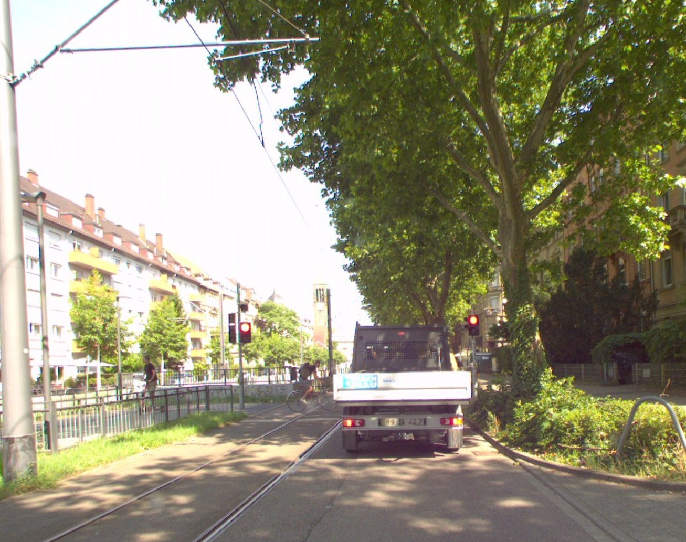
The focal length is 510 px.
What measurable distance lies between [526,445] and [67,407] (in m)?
8.15

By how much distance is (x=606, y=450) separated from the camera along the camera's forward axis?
634 centimetres

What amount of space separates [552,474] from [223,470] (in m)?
4.70

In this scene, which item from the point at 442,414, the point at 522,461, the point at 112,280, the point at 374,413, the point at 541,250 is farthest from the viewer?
the point at 112,280

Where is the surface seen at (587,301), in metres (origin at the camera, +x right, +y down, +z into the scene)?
(12.47, 1.48, 24.91)

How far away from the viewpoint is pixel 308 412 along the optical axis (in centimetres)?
1648

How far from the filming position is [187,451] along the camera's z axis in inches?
361

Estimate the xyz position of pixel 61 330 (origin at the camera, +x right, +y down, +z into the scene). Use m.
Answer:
(-26.27, 5.86, 50.43)

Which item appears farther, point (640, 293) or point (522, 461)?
point (640, 293)

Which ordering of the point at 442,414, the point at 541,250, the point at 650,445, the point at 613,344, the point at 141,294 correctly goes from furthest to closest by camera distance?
1. the point at 141,294
2. the point at 613,344
3. the point at 541,250
4. the point at 442,414
5. the point at 650,445

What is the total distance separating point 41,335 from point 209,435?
4313 cm

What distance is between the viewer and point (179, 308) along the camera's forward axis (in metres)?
61.7

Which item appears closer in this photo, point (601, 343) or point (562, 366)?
point (601, 343)

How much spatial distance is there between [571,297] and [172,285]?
190 ft

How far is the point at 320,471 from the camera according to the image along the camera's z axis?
701 cm

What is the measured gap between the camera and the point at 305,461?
25.6 ft

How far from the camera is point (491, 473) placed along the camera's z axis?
6.42m

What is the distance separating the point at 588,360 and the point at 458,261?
29.5 ft

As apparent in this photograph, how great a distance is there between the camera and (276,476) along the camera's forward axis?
6.91 metres

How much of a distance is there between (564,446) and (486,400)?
5192 mm

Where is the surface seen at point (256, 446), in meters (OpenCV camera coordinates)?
(-1.63, 3.31, 9.48)

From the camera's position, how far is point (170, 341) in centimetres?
4944

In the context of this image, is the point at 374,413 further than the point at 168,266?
No
